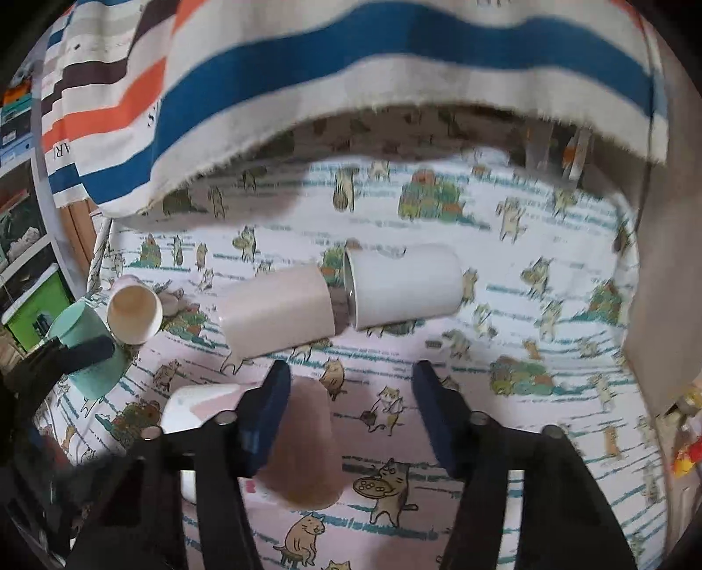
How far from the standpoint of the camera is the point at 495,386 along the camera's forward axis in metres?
0.210

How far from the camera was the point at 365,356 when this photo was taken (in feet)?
0.821

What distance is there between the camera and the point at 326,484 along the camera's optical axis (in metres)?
0.100

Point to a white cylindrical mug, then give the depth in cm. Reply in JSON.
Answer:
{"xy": [404, 289], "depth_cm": 23.9}

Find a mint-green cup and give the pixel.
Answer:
[99, 379]

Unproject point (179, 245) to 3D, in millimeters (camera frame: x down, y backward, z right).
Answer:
(-88, -390, -295)

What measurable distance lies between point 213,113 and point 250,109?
0.120 ft

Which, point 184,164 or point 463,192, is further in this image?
point 463,192

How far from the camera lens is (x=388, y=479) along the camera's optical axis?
0.154m

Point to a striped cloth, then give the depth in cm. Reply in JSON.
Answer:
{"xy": [351, 79], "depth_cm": 18.6}

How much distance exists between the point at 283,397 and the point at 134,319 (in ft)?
1.021

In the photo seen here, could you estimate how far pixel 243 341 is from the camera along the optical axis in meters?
0.225

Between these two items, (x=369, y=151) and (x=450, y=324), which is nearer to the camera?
(x=450, y=324)

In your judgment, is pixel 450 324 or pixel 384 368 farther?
pixel 450 324

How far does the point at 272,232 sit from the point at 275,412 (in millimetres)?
300

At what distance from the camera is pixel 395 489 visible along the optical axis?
0.147 metres

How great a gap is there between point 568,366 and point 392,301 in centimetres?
21.3

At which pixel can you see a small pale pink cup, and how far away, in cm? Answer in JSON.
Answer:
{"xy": [133, 314], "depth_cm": 27.3}

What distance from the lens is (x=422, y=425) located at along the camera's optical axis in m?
0.186

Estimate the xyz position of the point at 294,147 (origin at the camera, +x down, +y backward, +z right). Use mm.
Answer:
(-231, -368, -88)

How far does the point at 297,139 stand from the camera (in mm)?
385
